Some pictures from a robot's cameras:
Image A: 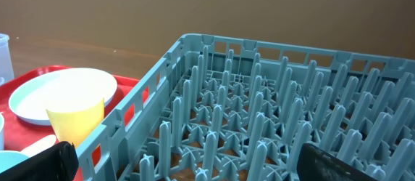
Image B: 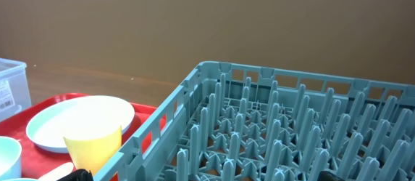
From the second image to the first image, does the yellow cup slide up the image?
yes

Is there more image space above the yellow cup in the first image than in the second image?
no

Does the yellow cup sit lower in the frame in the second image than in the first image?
yes

